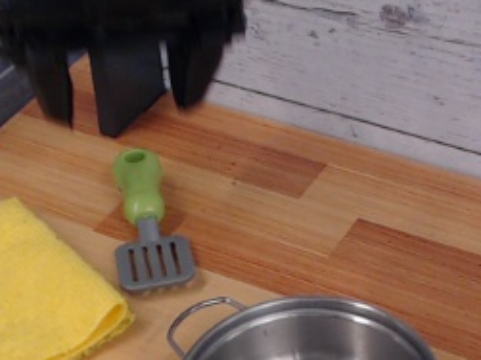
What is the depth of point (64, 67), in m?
0.459
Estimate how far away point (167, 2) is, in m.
0.454
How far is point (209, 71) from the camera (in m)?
0.486
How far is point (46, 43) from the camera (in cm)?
45.4
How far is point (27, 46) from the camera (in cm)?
45.2
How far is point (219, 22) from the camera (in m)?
0.471
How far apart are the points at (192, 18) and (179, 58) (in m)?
0.027
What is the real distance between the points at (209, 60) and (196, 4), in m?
0.029
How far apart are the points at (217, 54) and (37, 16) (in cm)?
7.4
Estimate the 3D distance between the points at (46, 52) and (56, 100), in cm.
2.8
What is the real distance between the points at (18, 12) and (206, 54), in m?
0.076
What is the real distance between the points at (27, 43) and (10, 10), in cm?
1.6
